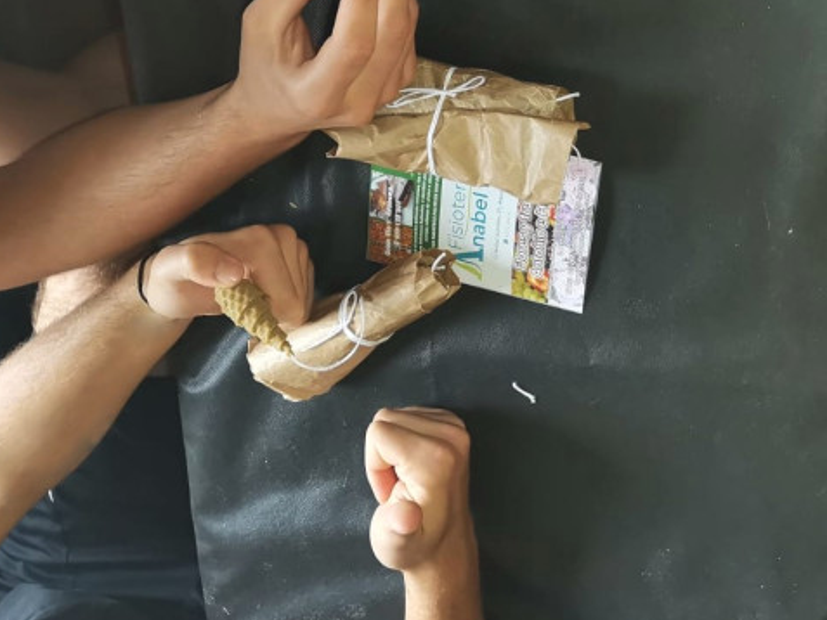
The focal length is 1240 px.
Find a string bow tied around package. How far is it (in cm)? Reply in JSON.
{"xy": [441, 104], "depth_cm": 75.7}
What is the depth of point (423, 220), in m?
0.820
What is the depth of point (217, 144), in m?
0.769
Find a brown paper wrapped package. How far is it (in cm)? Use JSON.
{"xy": [474, 132], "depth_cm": 76.0}
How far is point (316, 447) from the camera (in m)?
0.854
